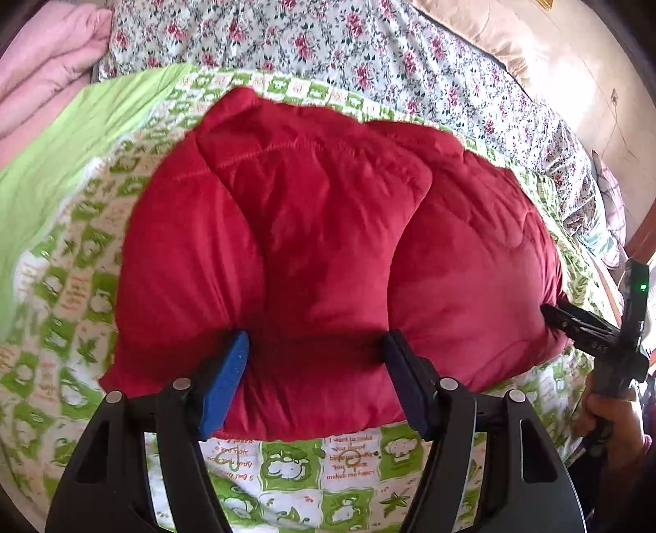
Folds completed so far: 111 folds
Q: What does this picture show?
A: Black gripper jaws reach toward a puffy red padded item lying on a green-and-white patterned cloth, with a floral fabric behind it and a hand at the right edge.
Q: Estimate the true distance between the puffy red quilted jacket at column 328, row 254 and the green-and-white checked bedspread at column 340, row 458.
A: ~13.8 centimeters.
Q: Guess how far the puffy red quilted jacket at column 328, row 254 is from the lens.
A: ~11.9 centimeters.
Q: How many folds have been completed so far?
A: 111 folds
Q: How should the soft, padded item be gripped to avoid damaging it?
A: Gently, by a fold of its fabric
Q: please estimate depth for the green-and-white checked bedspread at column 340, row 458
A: ~13.7 centimeters.
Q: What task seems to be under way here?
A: Folding or bundling soft bedding or clothing
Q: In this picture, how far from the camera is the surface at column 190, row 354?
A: ~10.0 centimeters.
